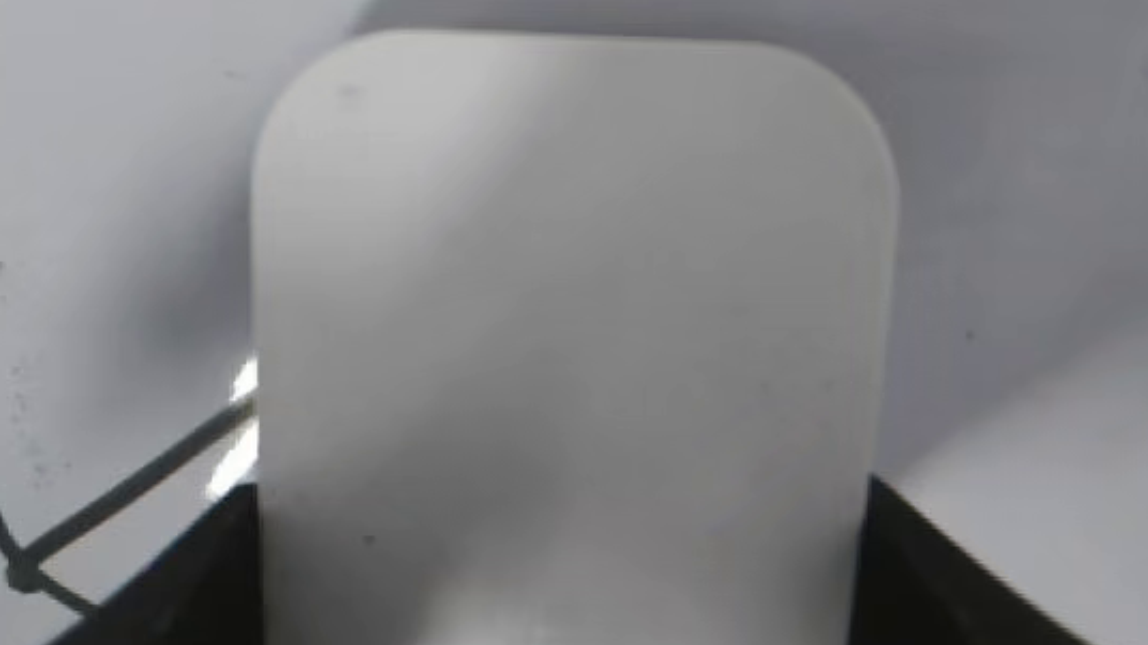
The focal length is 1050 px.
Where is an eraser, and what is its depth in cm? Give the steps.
Location: (566, 451)
Edge pixels: (260, 452), (871, 466)
Apparent span = √((871 − 260)² + (466 − 452)²) = 611 px
Actual span ≈ 6.3 cm
Depth = focal length × actual span ÷ apparent span = 1050 × 6.3 ÷ 611 = 10.8 cm
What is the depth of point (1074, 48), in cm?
13.0
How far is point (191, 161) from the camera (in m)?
0.138
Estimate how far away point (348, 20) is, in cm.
13.2
